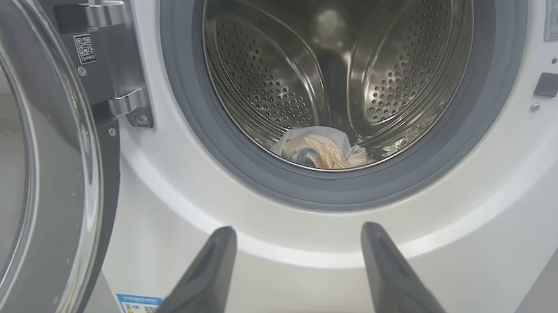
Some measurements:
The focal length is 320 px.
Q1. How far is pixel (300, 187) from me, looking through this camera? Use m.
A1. About 0.376 m from the camera.

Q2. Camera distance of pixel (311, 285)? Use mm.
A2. Roughly 413 mm from the viewpoint.

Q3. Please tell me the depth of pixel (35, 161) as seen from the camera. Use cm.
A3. 22.8 cm from the camera.

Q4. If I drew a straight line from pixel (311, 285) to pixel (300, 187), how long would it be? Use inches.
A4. Approximately 5.7 in.

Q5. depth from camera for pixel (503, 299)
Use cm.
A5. I'd say 39.8 cm.

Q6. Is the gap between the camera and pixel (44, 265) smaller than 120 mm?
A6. No.

